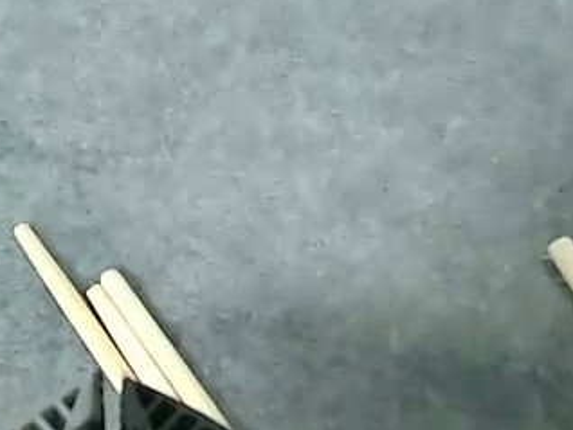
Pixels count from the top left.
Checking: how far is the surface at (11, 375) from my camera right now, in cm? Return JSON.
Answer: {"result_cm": 18.7}
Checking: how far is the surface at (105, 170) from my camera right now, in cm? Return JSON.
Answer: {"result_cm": 20.5}
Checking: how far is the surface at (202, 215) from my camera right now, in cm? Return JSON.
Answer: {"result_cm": 20.1}
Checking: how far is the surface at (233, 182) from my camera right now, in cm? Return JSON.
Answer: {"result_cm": 20.4}
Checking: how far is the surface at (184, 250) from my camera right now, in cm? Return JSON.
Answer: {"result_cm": 19.8}
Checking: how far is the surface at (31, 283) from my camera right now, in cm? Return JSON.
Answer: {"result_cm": 19.5}
